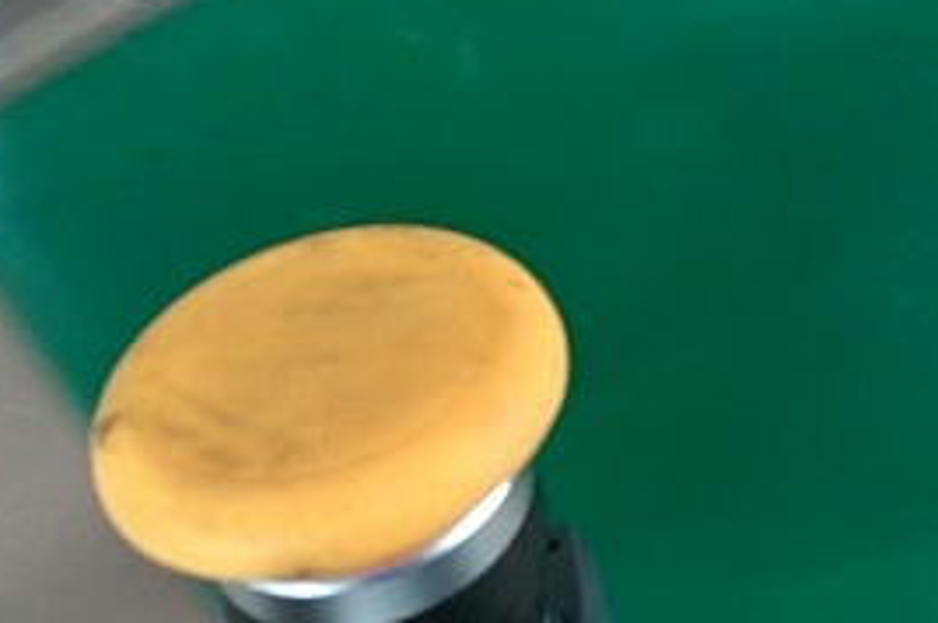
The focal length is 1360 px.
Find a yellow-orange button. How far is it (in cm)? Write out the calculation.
Location: (348, 386)
Edges: (91, 466), (566, 347)
Apparent size = √((566 − 91)² + (466 − 347)²) = 490 px
Actual size ≈ 3.8 cm
Distance = focal length × actual size ÷ apparent size = 1360 × 3.8 ÷ 490 = 10.5 cm
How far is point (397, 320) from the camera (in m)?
0.110
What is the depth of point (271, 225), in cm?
18.9
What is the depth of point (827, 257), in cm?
19.3
